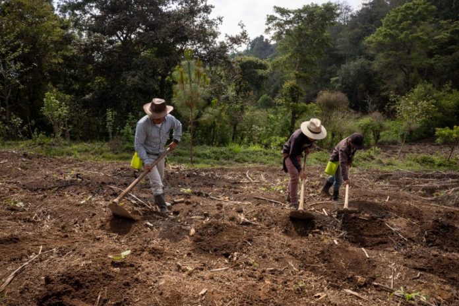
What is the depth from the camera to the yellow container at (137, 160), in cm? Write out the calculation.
Edge pixels: (135, 151), (135, 169)
Actual size parallel to the image plane ~ 28.4 cm
Size in pixels = 169 - 151 = 18 px
Focal length ~ 310 px
Distance from the camera = focal length * actual size / size in pixels = 310 * 28.4 / 18 = 489.1 cm
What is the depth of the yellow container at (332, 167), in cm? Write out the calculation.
Edge pixels: (334, 161), (329, 175)
Actual size parallel to the image plane ~ 28.1 cm
Size in pixels = sqrt((334 - 329)**2 + (175 - 161)**2) = 15 px
Distance from the camera = focal length * actual size / size in pixels = 310 * 28.1 / 15 = 580.7 cm
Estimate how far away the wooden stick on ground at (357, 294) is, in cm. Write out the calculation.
Edge pixels: (343, 289), (368, 300)
Actual size parallel to the image plane ~ 29.5 cm
Size in pixels = sqrt((368 - 343)**2 + (300 - 289)**2) = 27 px
Distance from the camera = focal length * actual size / size in pixels = 310 * 29.5 / 27 = 338.7 cm
